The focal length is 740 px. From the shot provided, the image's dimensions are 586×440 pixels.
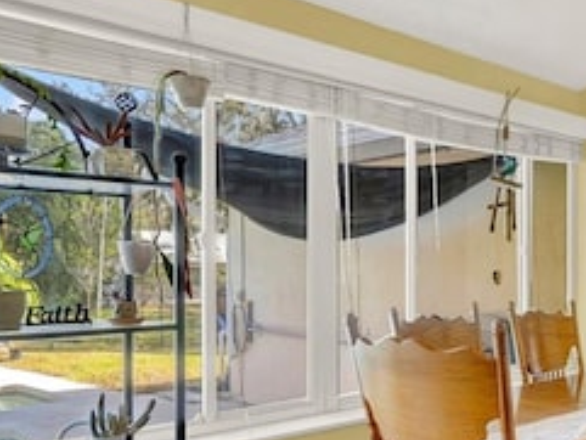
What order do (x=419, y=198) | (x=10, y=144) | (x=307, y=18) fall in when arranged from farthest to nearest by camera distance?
(x=419, y=198) > (x=307, y=18) > (x=10, y=144)

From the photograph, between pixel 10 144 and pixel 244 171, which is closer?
pixel 10 144

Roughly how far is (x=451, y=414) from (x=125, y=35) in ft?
6.18

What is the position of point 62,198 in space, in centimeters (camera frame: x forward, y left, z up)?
(272, 77, 7)

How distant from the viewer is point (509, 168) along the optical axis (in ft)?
14.0

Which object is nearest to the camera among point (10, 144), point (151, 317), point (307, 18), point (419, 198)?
point (10, 144)

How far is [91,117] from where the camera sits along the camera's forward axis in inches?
112

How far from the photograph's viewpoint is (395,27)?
12.0 ft

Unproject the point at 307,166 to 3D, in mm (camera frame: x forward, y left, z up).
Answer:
(3415, -85, 237)

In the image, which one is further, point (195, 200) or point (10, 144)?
point (195, 200)

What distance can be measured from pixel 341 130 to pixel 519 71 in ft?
4.70

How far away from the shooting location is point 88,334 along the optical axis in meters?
2.33

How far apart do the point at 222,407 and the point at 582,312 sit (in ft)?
8.94

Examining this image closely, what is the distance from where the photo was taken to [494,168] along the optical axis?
4.18m

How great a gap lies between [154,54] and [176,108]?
0.22 meters

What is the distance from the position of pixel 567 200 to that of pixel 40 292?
134 inches

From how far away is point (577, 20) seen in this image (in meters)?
3.83

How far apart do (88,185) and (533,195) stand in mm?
2977

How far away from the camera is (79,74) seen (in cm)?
276

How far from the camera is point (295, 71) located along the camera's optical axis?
324 cm

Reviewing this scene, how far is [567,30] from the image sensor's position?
12.9ft

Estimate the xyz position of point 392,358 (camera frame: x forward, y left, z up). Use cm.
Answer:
(162, -23, -31)

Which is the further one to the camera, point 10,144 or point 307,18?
point 307,18
